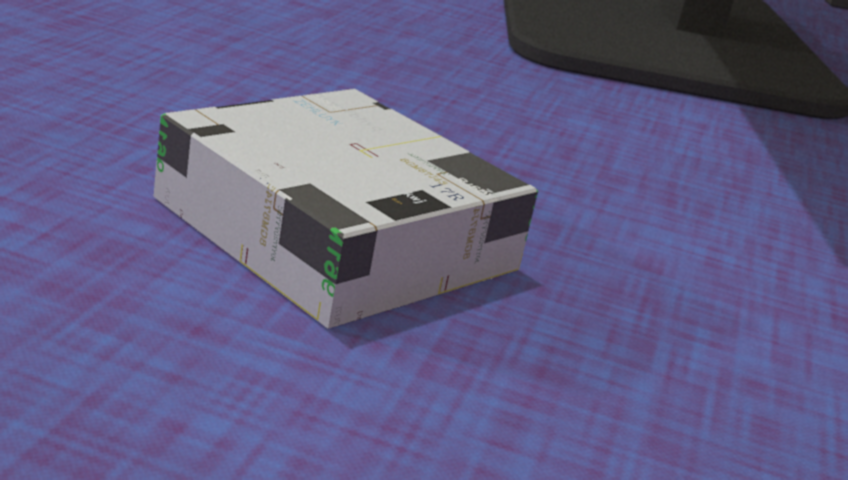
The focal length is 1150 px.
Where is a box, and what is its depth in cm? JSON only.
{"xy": [341, 201], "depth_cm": 29.6}
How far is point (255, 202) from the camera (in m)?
0.303
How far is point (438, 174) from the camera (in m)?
0.324
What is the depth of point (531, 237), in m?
0.364
